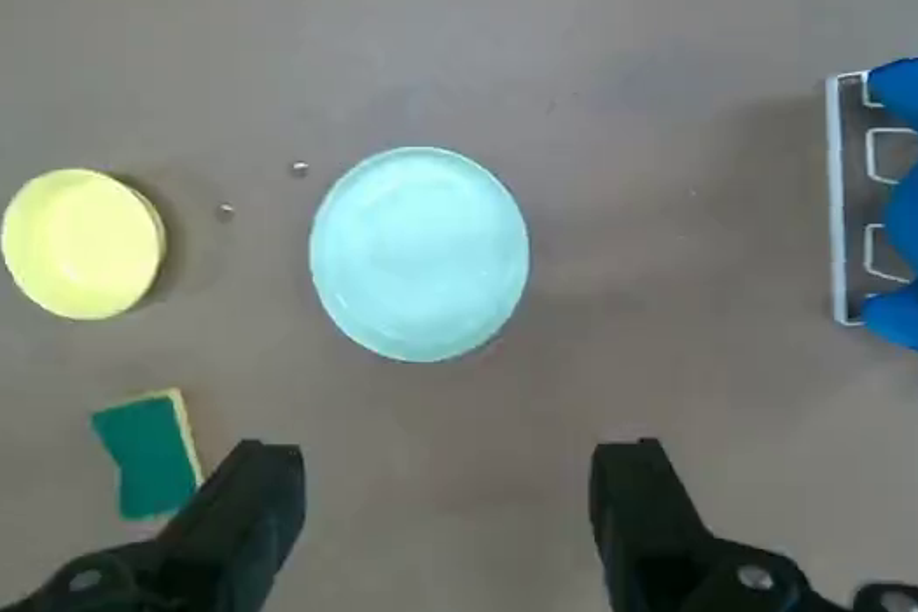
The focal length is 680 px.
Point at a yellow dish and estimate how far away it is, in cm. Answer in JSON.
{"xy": [83, 243], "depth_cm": 56.5}
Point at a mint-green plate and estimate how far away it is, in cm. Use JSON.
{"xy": [417, 233], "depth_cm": 58.7}
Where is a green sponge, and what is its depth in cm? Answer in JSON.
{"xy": [146, 431], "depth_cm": 58.2}
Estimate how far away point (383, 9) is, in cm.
56.1
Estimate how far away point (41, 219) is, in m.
0.54
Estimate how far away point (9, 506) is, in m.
0.60
